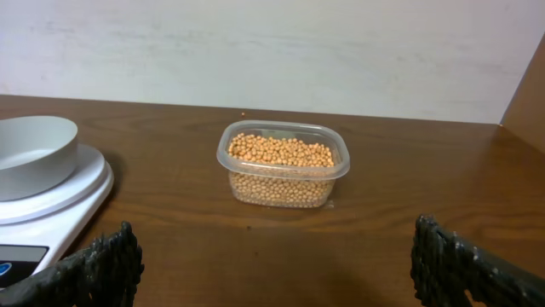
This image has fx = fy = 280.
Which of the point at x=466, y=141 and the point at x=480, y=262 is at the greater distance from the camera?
The point at x=466, y=141 is more distant.
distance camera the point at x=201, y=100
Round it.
Depth: 24 inches.
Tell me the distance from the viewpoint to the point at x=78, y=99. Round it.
Around 24 inches.
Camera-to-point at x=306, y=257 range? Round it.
It's roughly 12 inches from the lens.
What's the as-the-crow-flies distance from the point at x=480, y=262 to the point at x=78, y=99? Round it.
Somewhere around 29 inches.
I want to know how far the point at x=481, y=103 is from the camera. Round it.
About 25 inches.
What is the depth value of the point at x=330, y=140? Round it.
Approximately 15 inches.
